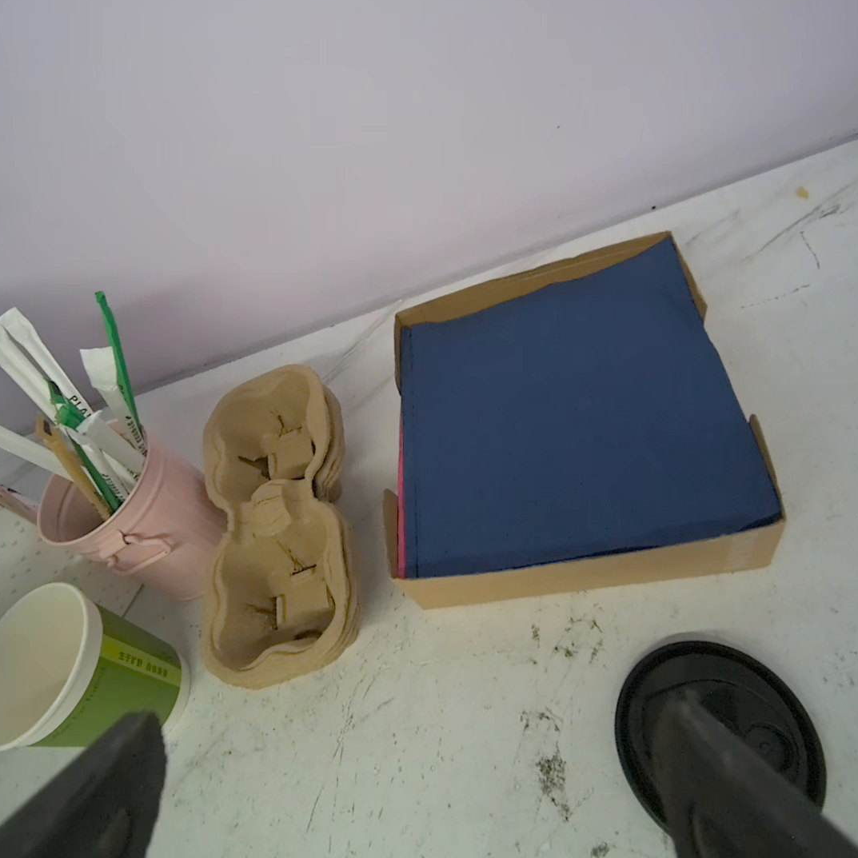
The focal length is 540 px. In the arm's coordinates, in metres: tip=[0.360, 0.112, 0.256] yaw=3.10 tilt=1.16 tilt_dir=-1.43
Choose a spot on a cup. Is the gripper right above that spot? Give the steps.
Cup: pixel (78, 668)
Where the gripper would land: (587, 817)
Offset right in the picture ~ -0.245 m
Offset up in the picture ~ 0.067 m
Picture right, in the arm's axes = (cos(yaw), sin(yaw)) = (cos(3.10), sin(3.10)) = (-0.999, 0.042)
Picture up, in the arm's axes = (-sin(yaw), cos(yaw)) = (-0.042, -0.999)
Move = offset right * picture right + offset up * picture up = -0.245 * (-0.999, 0.042) + 0.067 * (-0.042, -0.999) = (0.242, -0.077) m
Goal = tip + move = (0.360, 0.112) + (0.242, -0.077) = (0.602, 0.035) m
Length of the move = sqrt(0.242**2 + (-0.077)**2) = 0.254 m
Lined up (within 0.02 m)? 0.254 >= 0.02, so no
